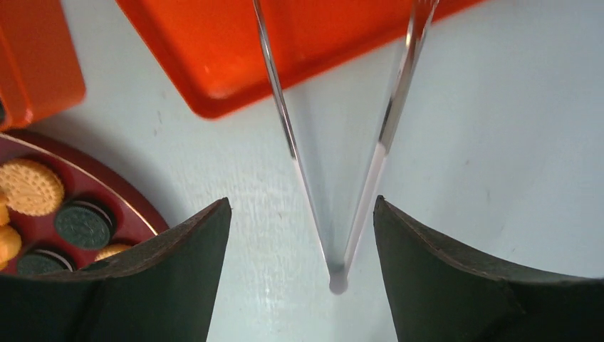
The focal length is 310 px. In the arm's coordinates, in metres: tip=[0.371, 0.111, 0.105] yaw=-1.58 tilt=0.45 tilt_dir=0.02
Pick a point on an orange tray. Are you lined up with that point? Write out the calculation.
Orange tray: pixel (214, 64)
Going straight down, the gripper lands at: (304, 139)
Offset right in the image ≈ -0.062 m
Offset up in the image ≈ 0.054 m
Image right, in the arm's axes = (cos(yaw), sin(yaw)) = (cos(-1.58), sin(-1.58)) = (-0.009, -1.000)
Image up, in the arm's axes = (-sin(yaw), cos(yaw)) = (1.000, -0.009)
Move = offset right × image right + offset up × image up = -0.062 × (-0.009, -1.000) + 0.054 × (1.000, -0.009) = (0.055, 0.062) m
Goal = tip + move = (0.371, 0.111) + (0.055, 0.062) = (0.426, 0.173) m
Distance to move = √(0.055² + 0.062²) = 0.083 m
Lined up (within 0.02 m)? 0.083 ≥ 0.02, so no
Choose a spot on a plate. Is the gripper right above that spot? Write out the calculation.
Plate: pixel (85, 187)
Going straight down, the gripper lands at: (304, 139)
Offset right in the image ≈ -0.179 m
Offset up in the image ≈ -0.040 m
Image right, in the arm's axes = (cos(yaw), sin(yaw)) = (cos(-1.58), sin(-1.58)) = (-0.009, -1.000)
Image up, in the arm's axes = (-sin(yaw), cos(yaw)) = (1.000, -0.009)
Move = offset right × image right + offset up × image up = -0.179 × (-0.009, -1.000) + (-0.040) × (1.000, -0.009) = (-0.038, 0.179) m
Goal = tip + move = (0.371, 0.111) + (-0.038, 0.179) = (0.333, 0.290) m
Distance to move = √((-0.038)² + 0.179²) = 0.183 m
Lined up (within 0.02 m)? 0.183 ≥ 0.02, so no
